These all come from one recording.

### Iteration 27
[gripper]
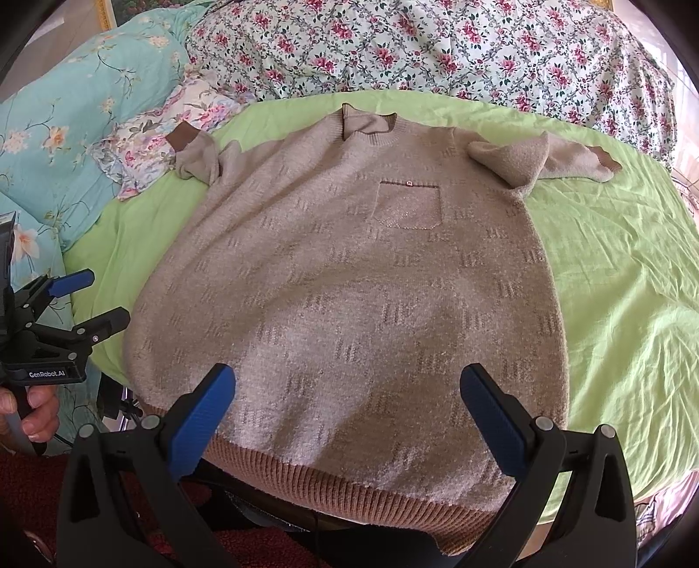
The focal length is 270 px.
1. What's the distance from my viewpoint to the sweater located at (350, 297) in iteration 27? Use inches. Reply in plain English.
About 7.4 inches.

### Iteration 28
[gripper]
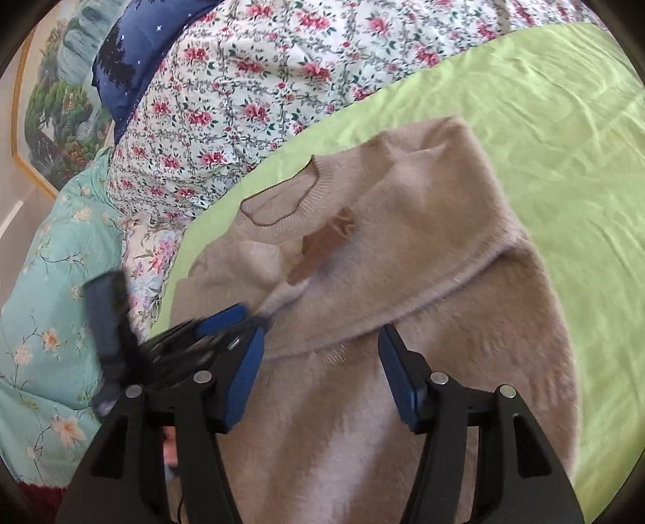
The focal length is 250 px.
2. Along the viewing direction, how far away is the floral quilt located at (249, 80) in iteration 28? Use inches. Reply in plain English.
14.8 inches or so.
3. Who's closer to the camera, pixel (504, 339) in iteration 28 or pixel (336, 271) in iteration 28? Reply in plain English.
Pixel (504, 339) in iteration 28 is in front.

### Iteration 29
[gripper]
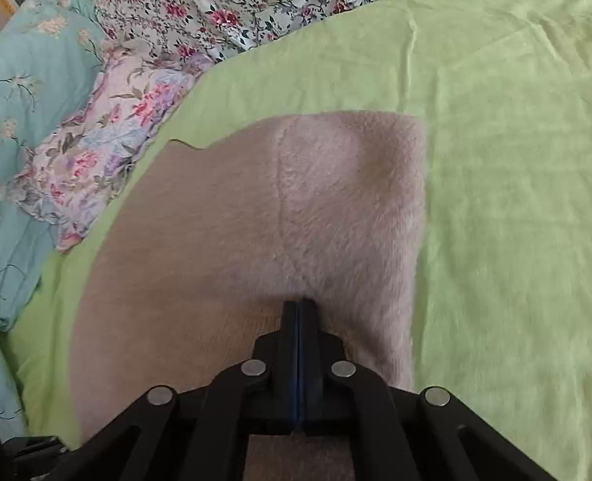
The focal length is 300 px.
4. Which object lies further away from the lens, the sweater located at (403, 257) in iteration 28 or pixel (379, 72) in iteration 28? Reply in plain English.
Looks like pixel (379, 72) in iteration 28.
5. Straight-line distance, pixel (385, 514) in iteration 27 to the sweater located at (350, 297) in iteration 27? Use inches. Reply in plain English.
About 5.8 inches.
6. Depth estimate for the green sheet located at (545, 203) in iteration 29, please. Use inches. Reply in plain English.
The camera is 4.9 inches from the green sheet located at (545, 203) in iteration 29.
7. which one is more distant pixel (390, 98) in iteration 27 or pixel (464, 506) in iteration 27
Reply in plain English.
Pixel (390, 98) in iteration 27 is farther.
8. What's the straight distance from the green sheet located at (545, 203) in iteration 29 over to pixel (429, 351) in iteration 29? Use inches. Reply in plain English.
4.2 inches
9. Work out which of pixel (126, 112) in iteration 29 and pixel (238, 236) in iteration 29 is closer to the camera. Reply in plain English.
Pixel (238, 236) in iteration 29, I think.
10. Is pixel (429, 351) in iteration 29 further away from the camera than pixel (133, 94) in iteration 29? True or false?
false
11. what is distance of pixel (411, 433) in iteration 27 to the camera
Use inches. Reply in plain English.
Roughly 5.1 inches from the viewpoint.
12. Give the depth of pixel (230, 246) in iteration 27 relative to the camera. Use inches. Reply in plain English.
I'd say 10.3 inches.
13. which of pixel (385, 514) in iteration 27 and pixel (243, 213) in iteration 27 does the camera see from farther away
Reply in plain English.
Probably pixel (243, 213) in iteration 27.
